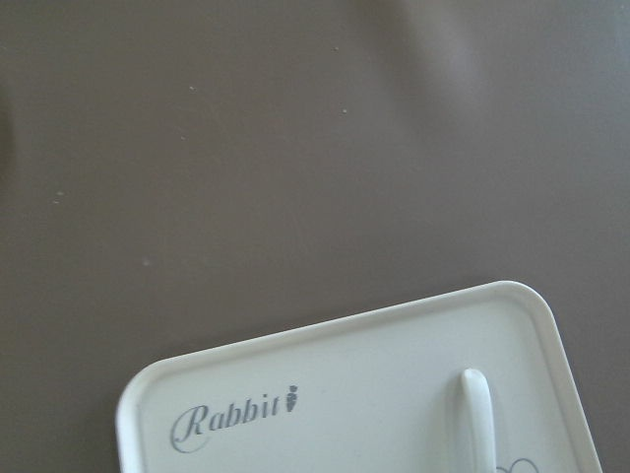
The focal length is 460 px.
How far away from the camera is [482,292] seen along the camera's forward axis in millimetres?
338

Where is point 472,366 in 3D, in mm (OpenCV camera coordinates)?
(112, 91, 329)

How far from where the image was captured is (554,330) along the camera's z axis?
33.3cm

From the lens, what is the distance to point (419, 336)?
33.1cm

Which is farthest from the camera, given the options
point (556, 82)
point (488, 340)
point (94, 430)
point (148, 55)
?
point (556, 82)

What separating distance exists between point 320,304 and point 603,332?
0.21 m

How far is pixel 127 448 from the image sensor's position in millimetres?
294

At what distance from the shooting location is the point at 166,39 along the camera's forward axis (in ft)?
1.22

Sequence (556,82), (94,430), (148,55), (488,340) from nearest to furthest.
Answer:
(94,430), (488,340), (148,55), (556,82)

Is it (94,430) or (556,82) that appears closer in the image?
(94,430)

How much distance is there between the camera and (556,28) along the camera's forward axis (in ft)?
1.32

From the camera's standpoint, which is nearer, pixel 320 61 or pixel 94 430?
pixel 94 430

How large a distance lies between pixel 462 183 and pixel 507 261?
0.228ft

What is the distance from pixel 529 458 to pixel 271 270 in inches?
8.80

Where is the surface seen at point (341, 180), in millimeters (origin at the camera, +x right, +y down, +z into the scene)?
(20, -45, 355)

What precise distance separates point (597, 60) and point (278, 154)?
0.29 m

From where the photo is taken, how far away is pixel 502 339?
335 mm

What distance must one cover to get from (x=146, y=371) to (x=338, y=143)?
217 mm

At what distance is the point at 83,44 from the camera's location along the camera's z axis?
0.36 meters

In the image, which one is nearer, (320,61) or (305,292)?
(305,292)

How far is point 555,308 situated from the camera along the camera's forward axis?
1.132 ft

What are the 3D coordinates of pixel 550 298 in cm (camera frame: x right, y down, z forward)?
(17.8, 4.5, 34.7)

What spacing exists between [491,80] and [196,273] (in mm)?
289
